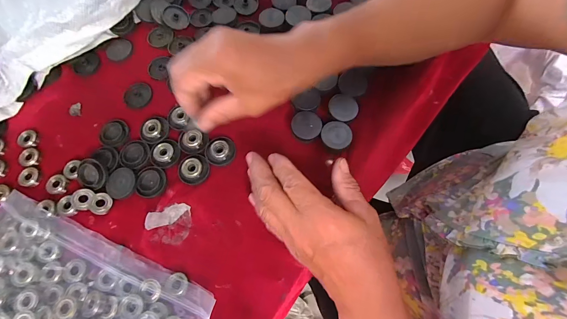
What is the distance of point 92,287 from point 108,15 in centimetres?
30.4

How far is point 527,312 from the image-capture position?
183mm

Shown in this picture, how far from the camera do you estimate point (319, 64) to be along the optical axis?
248 mm

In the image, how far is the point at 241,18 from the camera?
374mm

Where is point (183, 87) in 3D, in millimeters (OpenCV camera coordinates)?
(-82, -60, 232)

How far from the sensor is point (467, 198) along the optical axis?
0.937ft

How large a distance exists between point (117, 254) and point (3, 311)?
9.7 cm

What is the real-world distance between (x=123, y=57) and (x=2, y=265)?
25.7cm

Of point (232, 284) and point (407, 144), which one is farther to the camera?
point (407, 144)

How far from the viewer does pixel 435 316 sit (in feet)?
0.973

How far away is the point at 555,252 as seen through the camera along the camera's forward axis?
179 mm

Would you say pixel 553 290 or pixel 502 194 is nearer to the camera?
pixel 553 290

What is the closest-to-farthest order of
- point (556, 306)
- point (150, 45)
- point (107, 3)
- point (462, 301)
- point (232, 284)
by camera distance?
point (556, 306) → point (462, 301) → point (232, 284) → point (107, 3) → point (150, 45)

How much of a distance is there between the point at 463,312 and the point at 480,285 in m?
0.027

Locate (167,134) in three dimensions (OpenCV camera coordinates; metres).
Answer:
(-0.133, -0.029, 0.324)

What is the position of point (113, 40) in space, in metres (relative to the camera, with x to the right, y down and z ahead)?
(-0.221, -0.155, 0.366)

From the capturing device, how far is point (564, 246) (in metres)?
0.179

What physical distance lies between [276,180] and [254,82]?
85 mm

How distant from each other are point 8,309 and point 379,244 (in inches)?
12.92

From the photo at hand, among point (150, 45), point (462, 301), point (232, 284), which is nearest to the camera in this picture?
point (462, 301)

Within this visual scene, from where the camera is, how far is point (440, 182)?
0.364 metres

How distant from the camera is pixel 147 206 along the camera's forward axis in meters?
0.297

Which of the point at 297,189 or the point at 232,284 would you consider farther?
the point at 232,284
